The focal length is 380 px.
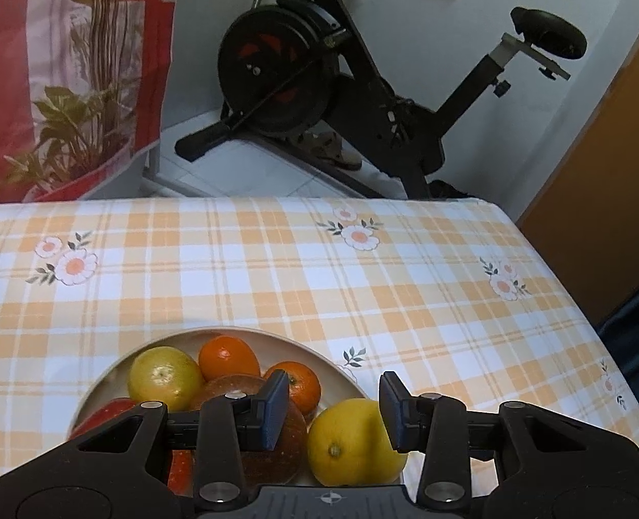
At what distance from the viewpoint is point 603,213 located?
61.0cm

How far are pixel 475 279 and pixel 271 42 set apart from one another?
1.047m

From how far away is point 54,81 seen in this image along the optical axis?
499 mm

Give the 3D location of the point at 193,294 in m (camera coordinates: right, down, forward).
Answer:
(-0.098, 0.026, 0.285)

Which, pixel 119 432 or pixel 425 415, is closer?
pixel 119 432

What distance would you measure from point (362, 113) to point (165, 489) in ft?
3.833

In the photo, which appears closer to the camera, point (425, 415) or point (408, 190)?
point (425, 415)

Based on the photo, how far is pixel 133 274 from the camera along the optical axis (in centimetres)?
28.1

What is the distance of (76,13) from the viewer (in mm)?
452

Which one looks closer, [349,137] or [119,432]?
[119,432]

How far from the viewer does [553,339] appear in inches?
14.08

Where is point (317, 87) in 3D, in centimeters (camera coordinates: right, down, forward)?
(-0.9, -54.0, 111.2)

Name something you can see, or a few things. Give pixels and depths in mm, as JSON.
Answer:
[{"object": "exercise bike", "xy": [340, 81], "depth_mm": 1098}, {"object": "table", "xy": [248, 280], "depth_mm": 308}]

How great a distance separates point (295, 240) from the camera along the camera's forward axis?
35.7 centimetres

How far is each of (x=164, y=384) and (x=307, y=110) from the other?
114.3 cm

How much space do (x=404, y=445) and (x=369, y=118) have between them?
1121 mm

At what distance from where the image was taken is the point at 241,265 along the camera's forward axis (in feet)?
1.044

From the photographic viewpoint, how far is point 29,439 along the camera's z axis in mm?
169
